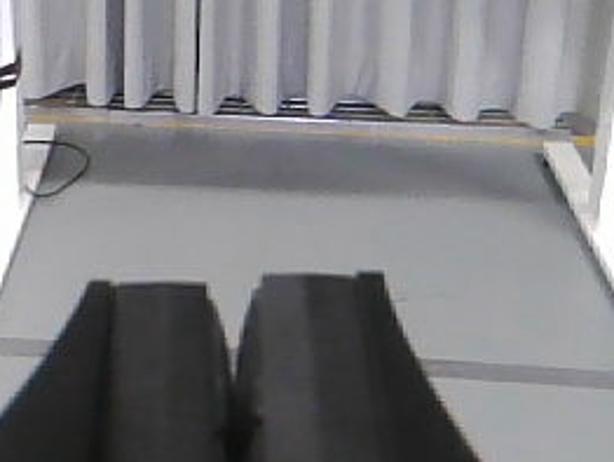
(1) From the camera, how far is pixel (568, 287)? Answer in meters. A rough figure will do. Leave out the unit.
Solution: 1.9
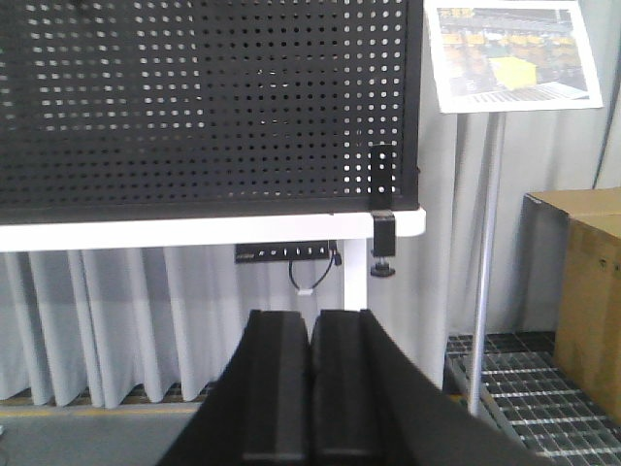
(2) From the camera, how far is pixel (432, 298)? Answer in meters. A rough figure will do. Leave out the unit.
Solution: 1.5
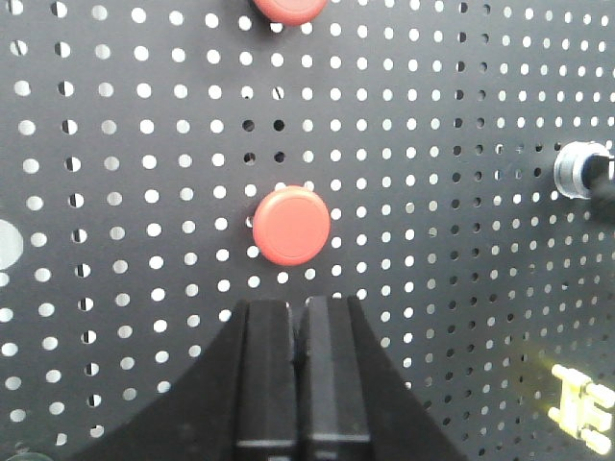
(3) From the camera, how far is pixel (537, 392)? Answer in meters. A rough figure will do. Leave out the unit.
Solution: 0.3
